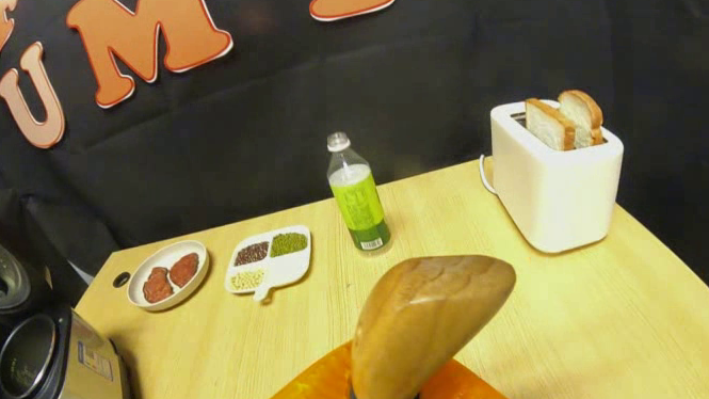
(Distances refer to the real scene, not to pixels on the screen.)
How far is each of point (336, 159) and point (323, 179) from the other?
31.2 cm

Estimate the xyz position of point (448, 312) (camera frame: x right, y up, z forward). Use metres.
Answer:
(0.023, -0.032, 0.077)

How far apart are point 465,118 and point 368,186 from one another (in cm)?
36.1

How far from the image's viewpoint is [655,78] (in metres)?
0.459

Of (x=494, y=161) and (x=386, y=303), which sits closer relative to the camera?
(x=386, y=303)

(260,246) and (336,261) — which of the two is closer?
(336,261)

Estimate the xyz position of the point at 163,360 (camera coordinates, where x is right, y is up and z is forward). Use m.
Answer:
(-0.316, -0.298, 0.432)

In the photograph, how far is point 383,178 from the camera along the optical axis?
2.575 ft

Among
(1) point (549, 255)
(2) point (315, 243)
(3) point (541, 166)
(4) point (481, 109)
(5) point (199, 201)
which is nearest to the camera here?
(3) point (541, 166)

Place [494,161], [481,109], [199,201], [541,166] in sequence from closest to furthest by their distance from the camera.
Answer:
[541,166], [494,161], [481,109], [199,201]

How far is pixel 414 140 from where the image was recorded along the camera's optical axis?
0.732m

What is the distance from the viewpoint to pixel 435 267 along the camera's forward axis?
0.284ft

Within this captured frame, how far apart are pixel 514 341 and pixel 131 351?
2.024ft

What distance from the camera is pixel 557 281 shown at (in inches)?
14.48

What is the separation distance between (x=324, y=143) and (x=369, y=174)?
28.2 cm

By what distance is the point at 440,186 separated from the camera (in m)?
0.659

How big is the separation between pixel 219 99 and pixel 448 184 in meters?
0.519

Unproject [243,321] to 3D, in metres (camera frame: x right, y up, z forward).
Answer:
(-0.174, -0.215, 0.478)

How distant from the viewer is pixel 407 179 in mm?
721

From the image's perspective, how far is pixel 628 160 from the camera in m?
0.630

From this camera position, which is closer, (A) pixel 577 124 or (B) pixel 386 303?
(B) pixel 386 303

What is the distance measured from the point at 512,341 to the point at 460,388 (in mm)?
284

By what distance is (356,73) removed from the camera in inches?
25.36
